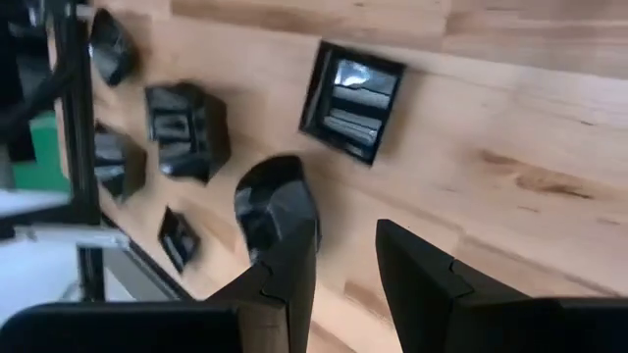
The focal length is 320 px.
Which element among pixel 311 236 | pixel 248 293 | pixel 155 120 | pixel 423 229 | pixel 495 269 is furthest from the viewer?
pixel 155 120

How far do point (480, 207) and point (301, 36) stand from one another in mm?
163

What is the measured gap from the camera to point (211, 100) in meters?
0.267

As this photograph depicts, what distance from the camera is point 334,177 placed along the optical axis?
231 millimetres

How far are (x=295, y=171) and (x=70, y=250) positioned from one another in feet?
2.167

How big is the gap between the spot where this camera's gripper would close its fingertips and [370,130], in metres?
0.100

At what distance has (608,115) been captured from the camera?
0.446 feet

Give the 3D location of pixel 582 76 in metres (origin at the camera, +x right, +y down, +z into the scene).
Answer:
(0.115, -0.044, 0.139)

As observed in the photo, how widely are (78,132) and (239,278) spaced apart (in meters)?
0.564

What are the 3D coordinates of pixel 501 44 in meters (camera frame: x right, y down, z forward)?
(0.089, -0.065, 0.155)

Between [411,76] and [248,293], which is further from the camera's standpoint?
[411,76]

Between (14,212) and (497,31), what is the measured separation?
24.88 inches

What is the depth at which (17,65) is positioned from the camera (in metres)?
0.687

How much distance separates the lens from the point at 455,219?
18.3 cm

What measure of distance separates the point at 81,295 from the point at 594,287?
0.786 meters

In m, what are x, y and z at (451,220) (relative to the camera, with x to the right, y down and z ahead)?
(0.076, 0.025, 0.185)

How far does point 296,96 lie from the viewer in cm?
23.9

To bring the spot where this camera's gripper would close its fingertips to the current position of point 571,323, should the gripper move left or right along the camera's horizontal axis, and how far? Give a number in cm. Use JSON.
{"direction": "right", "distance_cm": 1.8}

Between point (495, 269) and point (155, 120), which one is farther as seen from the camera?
point (155, 120)

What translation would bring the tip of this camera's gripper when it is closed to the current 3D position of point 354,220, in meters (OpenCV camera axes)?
(0.014, 0.013, 0.117)

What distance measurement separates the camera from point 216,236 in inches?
13.28

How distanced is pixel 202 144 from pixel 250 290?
25.1cm

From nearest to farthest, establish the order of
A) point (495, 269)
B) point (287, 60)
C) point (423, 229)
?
point (495, 269), point (423, 229), point (287, 60)

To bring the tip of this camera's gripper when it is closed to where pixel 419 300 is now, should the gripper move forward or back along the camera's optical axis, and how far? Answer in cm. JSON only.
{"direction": "back", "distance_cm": 3.8}

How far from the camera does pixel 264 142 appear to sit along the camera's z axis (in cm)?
26.8

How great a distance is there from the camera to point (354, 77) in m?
0.196
